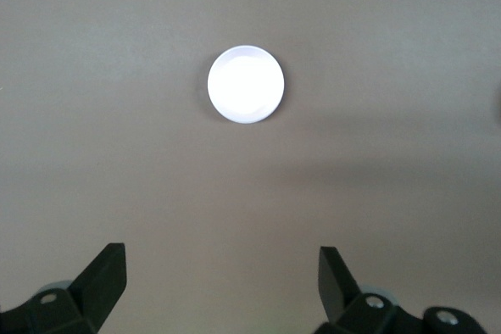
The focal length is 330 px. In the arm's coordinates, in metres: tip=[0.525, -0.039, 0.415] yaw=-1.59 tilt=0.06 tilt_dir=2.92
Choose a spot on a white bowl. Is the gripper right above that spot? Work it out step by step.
White bowl: pixel (245, 84)
Spot straight below the gripper: (240, 143)
Offset right in the picture ≈ 0.011 m
Offset up in the picture ≈ 0.100 m
Picture right, in the arm's axes = (cos(yaw), sin(yaw)) = (cos(-1.59), sin(-1.59)) = (-0.019, -1.000)
Picture up, in the arm's axes = (-sin(yaw), cos(yaw)) = (1.000, -0.019)
Move = offset right × picture right + offset up × picture up = 0.011 × (-0.019, -1.000) + 0.100 × (1.000, -0.019) = (0.100, -0.013) m
Goal = tip + move = (0.525, -0.039) + (0.100, -0.013) = (0.625, -0.052) m
Length of the move = √(0.100² + (-0.013)²) = 0.101 m
Lined up (within 0.02 m)? 0.101 ≥ 0.02, so no
